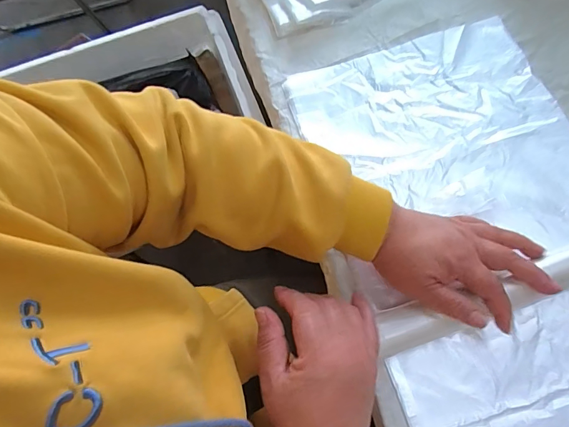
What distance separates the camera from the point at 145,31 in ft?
2.168

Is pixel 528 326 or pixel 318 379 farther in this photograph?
pixel 528 326

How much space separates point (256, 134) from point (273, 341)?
17.0 centimetres

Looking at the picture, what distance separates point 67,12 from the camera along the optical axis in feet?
4.480

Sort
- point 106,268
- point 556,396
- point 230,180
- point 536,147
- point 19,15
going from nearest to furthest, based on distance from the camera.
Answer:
point 106,268 < point 230,180 < point 556,396 < point 536,147 < point 19,15

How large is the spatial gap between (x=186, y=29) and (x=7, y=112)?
51.1 centimetres

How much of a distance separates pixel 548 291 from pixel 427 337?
114 mm

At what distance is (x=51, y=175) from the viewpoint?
0.747ft

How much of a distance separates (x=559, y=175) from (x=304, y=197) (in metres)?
0.307

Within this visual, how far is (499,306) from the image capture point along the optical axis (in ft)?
1.088

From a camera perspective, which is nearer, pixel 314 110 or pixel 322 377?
pixel 322 377

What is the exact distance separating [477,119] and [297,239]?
28.0cm

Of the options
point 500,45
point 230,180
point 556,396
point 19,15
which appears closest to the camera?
point 230,180

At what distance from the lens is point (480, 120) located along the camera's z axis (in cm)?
44.9

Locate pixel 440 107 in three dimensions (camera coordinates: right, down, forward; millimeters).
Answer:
(190, -129, 463)

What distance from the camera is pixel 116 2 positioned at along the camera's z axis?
4.644 feet

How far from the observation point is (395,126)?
18.22 inches

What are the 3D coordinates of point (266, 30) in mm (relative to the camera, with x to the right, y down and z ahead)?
(-23, -251, 540)

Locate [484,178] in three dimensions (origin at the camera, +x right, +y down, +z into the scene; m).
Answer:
(0.219, -0.039, 0.415)

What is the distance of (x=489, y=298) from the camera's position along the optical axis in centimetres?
33.1

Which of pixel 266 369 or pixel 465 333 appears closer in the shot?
pixel 266 369

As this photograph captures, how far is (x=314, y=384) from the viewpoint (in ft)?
0.908

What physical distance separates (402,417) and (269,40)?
0.474 meters
